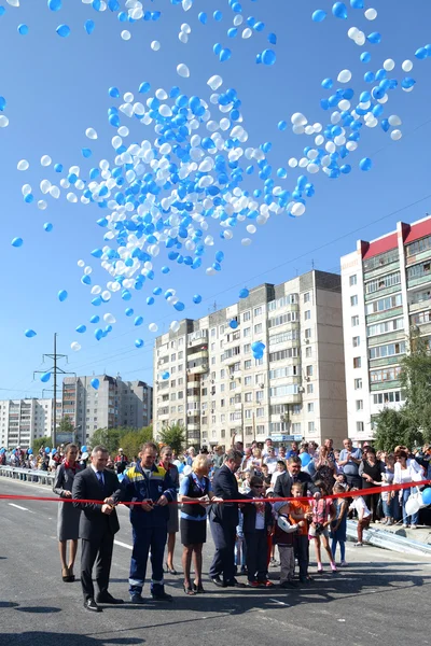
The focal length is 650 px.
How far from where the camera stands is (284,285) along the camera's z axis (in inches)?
3103

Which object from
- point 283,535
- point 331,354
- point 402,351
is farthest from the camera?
point 331,354

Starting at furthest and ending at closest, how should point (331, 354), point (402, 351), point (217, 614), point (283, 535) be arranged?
point (331, 354), point (402, 351), point (283, 535), point (217, 614)

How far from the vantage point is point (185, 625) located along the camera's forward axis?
6777 mm

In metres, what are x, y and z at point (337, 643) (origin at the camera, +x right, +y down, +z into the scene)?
(1.14, 2.98, 6.04)

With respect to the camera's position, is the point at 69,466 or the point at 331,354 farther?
the point at 331,354

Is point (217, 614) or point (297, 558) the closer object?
point (217, 614)

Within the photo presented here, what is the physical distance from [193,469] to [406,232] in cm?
5544

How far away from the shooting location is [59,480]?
9.84m

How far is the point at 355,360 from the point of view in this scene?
66.6 meters

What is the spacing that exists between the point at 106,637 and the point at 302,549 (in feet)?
12.8

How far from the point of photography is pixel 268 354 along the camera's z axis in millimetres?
78625

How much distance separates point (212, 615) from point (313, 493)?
3310mm

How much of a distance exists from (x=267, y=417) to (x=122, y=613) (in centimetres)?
7126

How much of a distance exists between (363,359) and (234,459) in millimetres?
57461

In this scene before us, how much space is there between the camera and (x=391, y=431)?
48.2 metres

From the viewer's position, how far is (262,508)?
9461mm

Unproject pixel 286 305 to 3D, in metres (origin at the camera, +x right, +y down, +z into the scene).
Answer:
(8.34, -2.10, 76.81)

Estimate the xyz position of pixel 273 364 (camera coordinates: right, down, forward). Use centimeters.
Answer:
(691, 498, 7794)

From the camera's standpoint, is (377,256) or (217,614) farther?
(377,256)

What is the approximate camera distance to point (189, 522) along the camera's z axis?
8.66m

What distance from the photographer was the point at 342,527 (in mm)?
10633

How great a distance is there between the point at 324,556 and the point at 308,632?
5.28 m
